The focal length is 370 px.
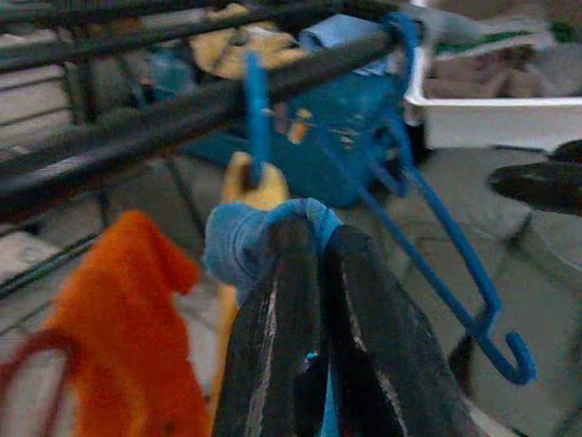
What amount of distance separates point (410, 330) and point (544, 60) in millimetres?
807

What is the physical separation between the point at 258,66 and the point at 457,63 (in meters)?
0.67

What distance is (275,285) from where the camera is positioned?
69 mm

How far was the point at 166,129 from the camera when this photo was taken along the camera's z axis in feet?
0.43

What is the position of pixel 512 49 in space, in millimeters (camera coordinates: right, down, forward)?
(412, -324, 696)

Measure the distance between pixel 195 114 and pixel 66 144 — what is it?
0.05m

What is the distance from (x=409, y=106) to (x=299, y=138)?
0.758 feet

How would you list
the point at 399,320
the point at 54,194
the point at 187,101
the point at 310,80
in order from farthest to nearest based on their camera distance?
the point at 310,80, the point at 187,101, the point at 54,194, the point at 399,320

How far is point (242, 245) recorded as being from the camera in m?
0.11

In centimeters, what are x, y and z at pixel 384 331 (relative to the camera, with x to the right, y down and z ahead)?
(1.5, 1.8, 6.1)

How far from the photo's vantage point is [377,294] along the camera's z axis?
0.217ft

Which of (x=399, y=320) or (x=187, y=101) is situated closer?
(x=399, y=320)

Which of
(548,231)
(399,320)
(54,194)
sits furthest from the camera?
(548,231)

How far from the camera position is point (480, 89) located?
25.71 inches

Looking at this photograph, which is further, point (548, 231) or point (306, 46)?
point (306, 46)

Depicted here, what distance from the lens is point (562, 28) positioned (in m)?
0.73

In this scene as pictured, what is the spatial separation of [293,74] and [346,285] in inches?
5.48

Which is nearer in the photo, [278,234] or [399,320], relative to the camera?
[399,320]

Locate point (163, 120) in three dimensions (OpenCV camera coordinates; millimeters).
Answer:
(-47, -35, 130)

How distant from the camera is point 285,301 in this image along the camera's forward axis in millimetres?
65

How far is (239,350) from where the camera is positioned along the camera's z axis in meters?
0.06

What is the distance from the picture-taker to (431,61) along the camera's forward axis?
713 mm

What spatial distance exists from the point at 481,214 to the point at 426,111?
244 mm
